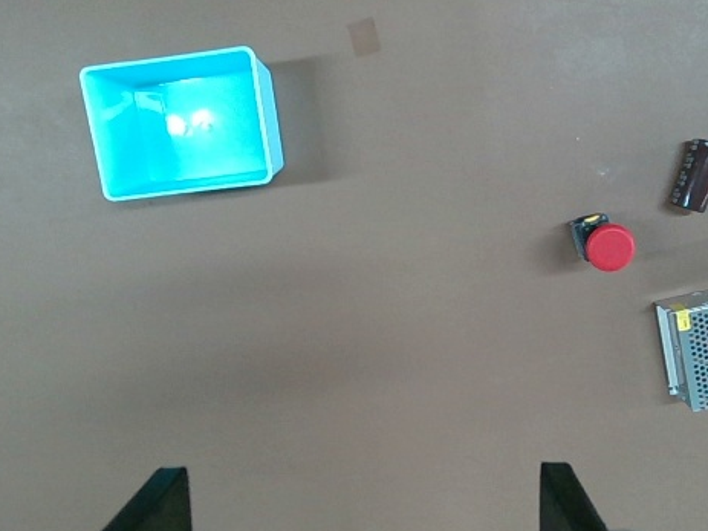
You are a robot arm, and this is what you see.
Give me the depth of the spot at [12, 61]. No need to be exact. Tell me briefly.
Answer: The spot at [12, 61] appears at a camera distance of 0.57 m.
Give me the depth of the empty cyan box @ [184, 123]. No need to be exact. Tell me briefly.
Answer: The empty cyan box @ [184, 123] appears at a camera distance of 0.56 m.
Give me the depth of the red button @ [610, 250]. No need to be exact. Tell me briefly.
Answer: The red button @ [610, 250] appears at a camera distance of 0.46 m.
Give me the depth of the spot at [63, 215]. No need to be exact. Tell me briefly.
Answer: The spot at [63, 215] appears at a camera distance of 0.59 m.
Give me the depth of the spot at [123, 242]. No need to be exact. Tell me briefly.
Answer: The spot at [123, 242] appears at a camera distance of 0.59 m.
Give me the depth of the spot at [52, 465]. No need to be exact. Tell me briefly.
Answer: The spot at [52, 465] appears at a camera distance of 0.65 m.
